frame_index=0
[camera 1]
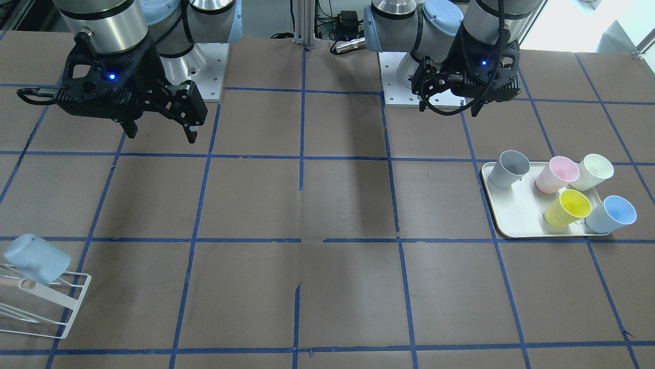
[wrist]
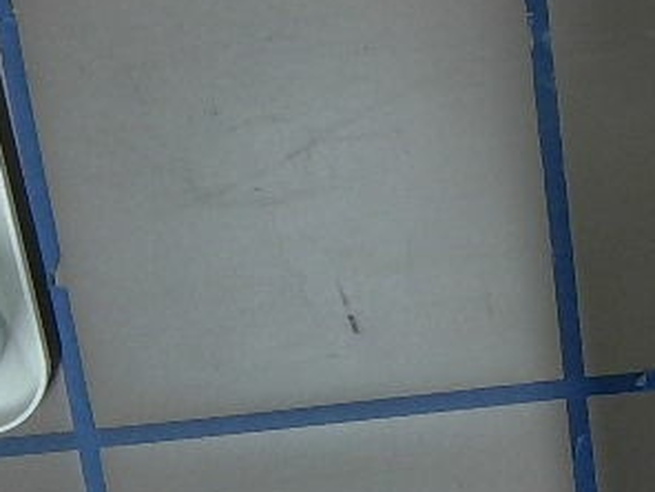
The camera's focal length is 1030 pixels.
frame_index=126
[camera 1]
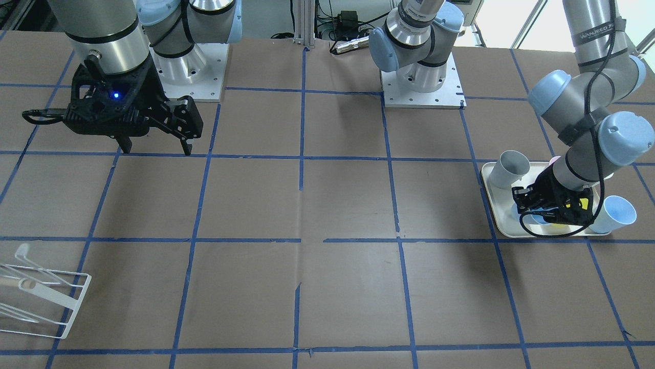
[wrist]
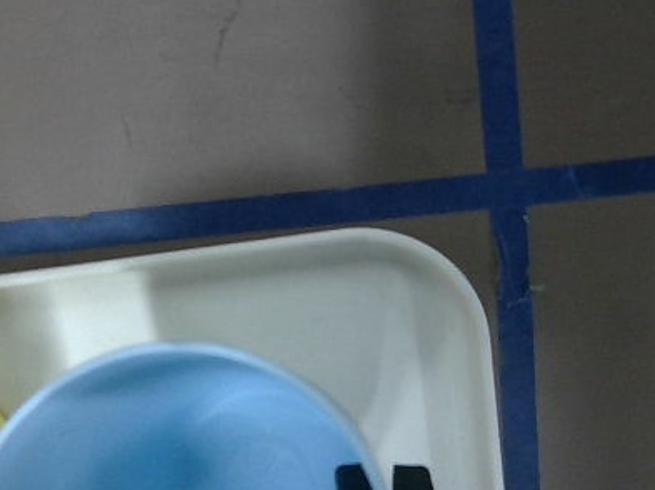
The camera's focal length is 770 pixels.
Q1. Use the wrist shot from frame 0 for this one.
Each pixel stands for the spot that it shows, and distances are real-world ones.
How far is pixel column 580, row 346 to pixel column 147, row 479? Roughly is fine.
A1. It comes to 23 centimetres.

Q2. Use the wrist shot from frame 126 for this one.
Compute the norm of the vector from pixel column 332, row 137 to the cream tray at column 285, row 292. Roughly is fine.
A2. Just about 4 centimetres.

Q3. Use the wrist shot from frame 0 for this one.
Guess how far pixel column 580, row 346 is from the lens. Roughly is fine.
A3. Roughly 49 centimetres.

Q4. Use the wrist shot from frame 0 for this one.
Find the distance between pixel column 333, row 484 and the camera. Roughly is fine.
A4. Maybe 52 centimetres.

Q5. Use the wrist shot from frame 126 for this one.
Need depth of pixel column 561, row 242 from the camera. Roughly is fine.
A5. Pixel column 561, row 242 sits about 22 centimetres away.

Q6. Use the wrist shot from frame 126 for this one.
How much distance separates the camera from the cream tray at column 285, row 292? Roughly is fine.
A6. Roughly 22 centimetres.

